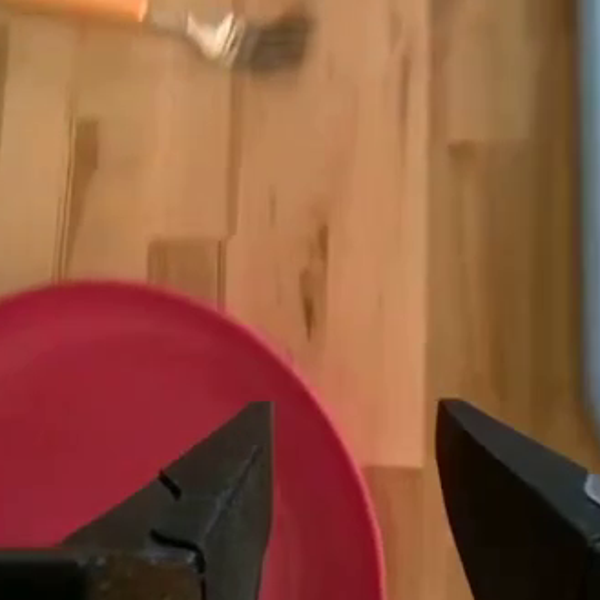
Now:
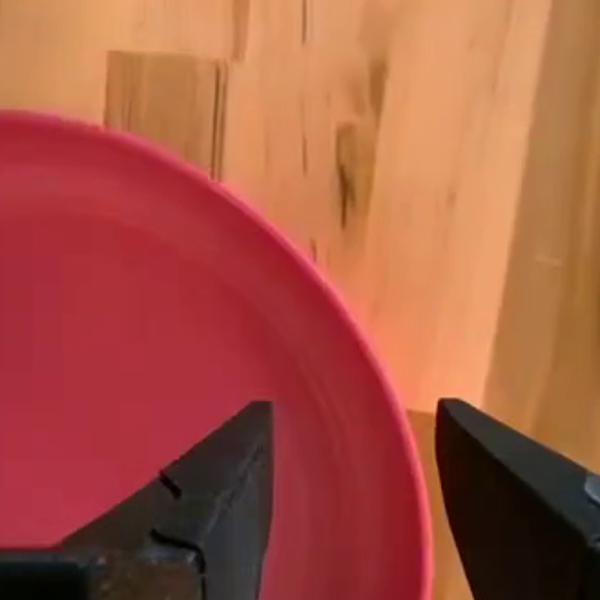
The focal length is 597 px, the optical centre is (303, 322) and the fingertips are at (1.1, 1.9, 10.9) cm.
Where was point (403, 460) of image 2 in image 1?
[361, 508]
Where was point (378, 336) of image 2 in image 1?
[338, 413]
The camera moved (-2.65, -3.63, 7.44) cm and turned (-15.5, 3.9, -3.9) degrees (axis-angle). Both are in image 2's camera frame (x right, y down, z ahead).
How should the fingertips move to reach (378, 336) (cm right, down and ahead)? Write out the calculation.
Match in image 1: (338, 413)
Lens distortion: small
With the camera's turn undone = (338, 413) rotated by (15.5, -3.9, 3.9) degrees = (296, 251)
Disparity in y = 251 - 336 = -85 px
Pixels from centre = 251 - 322 = -71 px
Depth = (focal length * move down - pixels from centre * move ahead) / disparity = (597 * (-3.63) - (-71) * 7.44) / (-85) = (-2167.11 - (-528.24)) / (-85) = -1638.87 / (-85) = 19.3 cm
Right of the camera = (x - centre x) * depth / focal length = (378 - 303) * 19.3 / 597 = 2.4 cm
Down from the camera = (y - centre y) * depth / focal length = (336 - 322) * 19.3 / 597 = 0.5 cm
From the fingertips = (right, down, depth) - fingertips = (2.4, 0.5, 19.3) - (1.1, 1.9, 10.9) = (1.3, -1.4, 8.4) cm
Between the fingers? no
